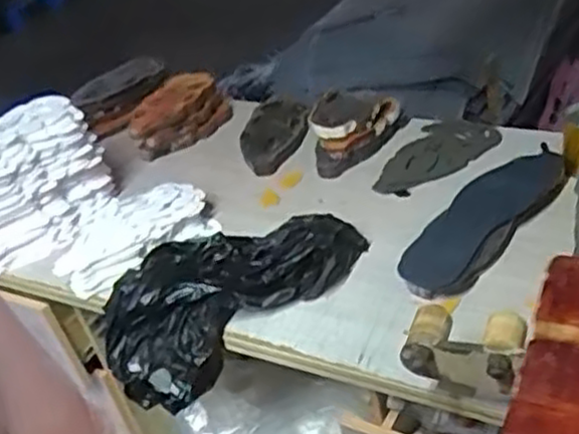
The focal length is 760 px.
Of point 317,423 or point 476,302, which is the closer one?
point 476,302

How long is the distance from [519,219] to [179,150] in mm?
684

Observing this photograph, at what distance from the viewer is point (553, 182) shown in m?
1.079

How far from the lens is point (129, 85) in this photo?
5.231ft

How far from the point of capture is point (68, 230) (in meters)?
1.270

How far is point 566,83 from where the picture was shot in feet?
7.378

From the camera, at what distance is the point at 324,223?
102.1 centimetres

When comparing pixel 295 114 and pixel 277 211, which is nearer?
pixel 277 211

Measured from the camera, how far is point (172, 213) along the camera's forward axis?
117.7 cm

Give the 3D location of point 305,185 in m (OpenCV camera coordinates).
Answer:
(0.026, -0.052, 1.255)

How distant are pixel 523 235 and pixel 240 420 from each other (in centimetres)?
60.1

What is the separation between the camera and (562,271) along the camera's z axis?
2.415 feet

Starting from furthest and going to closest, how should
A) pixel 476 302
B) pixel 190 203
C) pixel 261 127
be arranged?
pixel 261 127, pixel 190 203, pixel 476 302

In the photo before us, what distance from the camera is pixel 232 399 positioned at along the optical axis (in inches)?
51.69

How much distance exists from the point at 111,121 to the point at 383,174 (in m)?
0.603

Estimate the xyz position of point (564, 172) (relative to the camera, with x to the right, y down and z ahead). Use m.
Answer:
(0.403, -0.066, 1.092)

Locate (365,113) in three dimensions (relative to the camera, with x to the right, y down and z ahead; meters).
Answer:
(0.127, -0.173, 1.274)

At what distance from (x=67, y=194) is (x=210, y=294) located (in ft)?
1.312

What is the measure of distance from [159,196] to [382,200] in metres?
0.356

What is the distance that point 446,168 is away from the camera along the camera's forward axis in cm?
119.5

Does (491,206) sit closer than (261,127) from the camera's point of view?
Yes

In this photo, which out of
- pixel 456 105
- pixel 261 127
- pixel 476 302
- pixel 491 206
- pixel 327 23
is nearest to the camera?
pixel 476 302

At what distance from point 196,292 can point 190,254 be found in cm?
7.3
